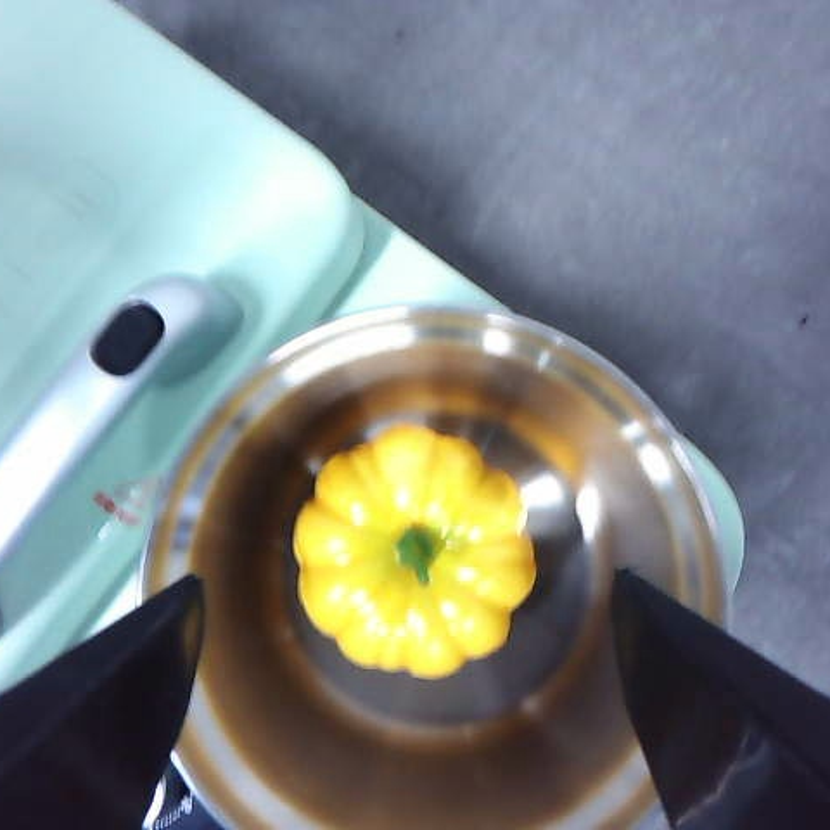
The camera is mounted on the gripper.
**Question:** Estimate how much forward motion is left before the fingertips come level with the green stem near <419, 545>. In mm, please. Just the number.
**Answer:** 103

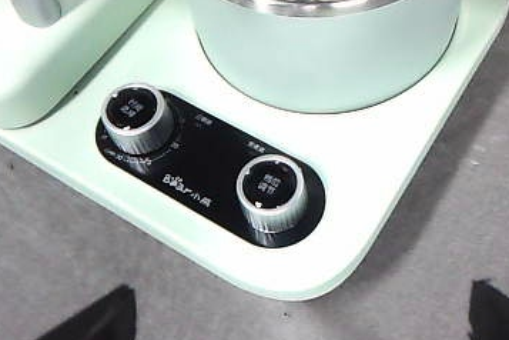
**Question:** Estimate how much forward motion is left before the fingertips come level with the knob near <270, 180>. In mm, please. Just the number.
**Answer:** 176

